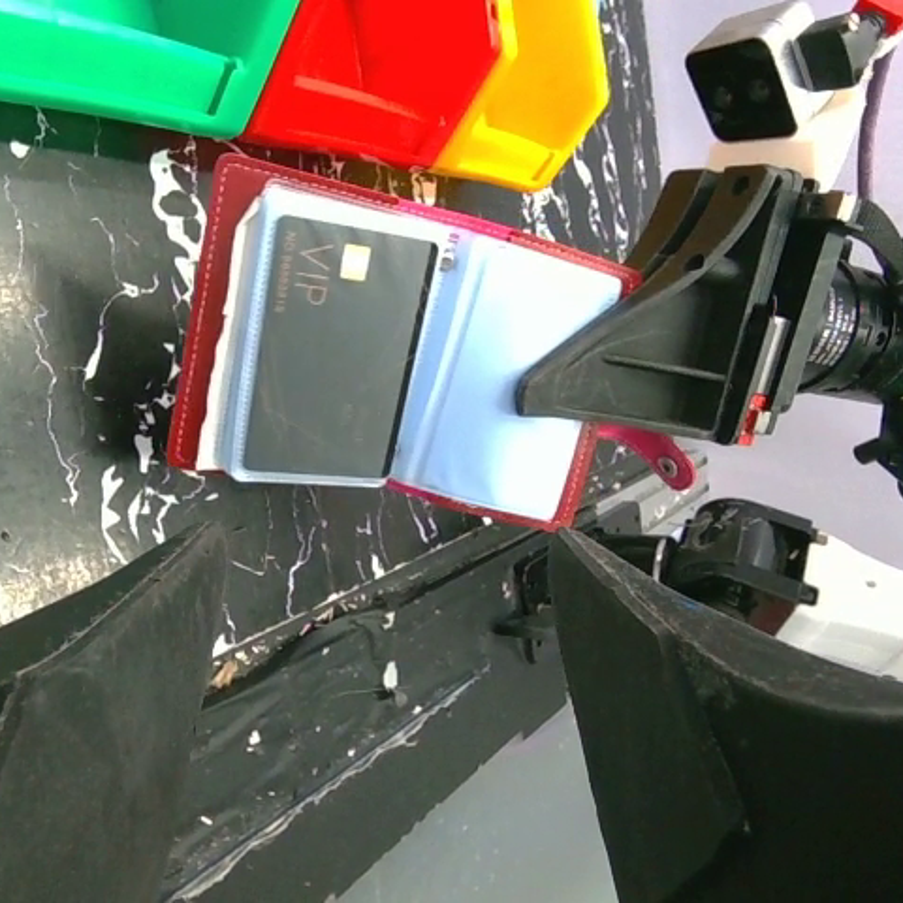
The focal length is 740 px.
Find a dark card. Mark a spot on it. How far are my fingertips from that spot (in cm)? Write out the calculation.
Where the fingertips would meet: pixel (385, 547), depth ≈ 14.9 cm
Dark card: pixel (347, 292), depth ≈ 23.3 cm
Forward = object depth - fingertip depth = 23.3 - 14.9 = 8.4 cm
Right of the fingertips ≈ -1.3 cm
Down from the fingertips ≈ -7.0 cm
Distance = sqrt(forward^2 + right^2 + down^2) = sqrt(8.4^2 + (-1.3)^2 + (-7.0)^2) = 11.0 cm
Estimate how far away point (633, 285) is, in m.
0.272
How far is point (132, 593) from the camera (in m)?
0.103
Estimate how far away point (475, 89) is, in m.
0.342
